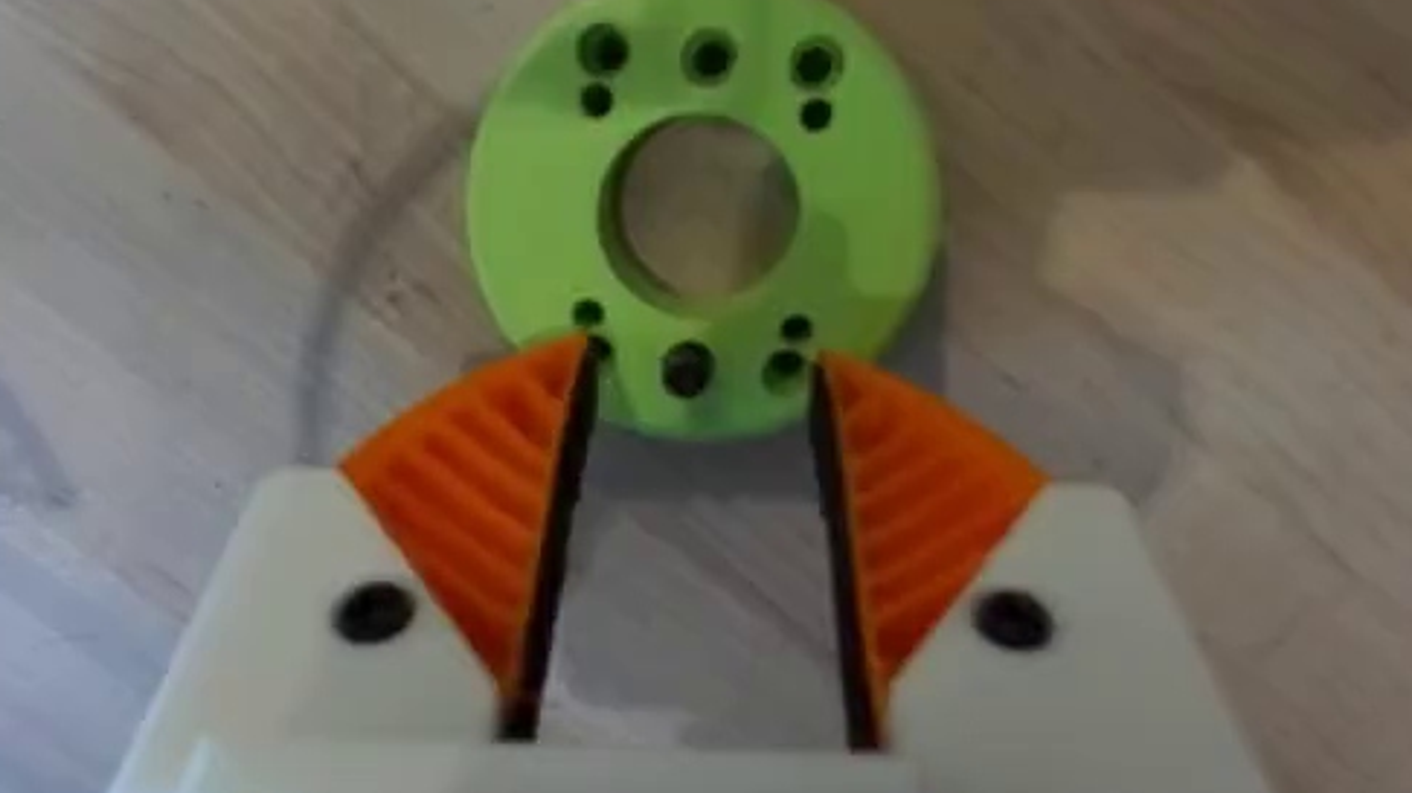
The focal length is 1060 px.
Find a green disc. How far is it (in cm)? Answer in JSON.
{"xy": [692, 45], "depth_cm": 19.5}
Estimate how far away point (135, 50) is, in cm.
21.9
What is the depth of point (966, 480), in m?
0.17
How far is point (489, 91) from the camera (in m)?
0.22
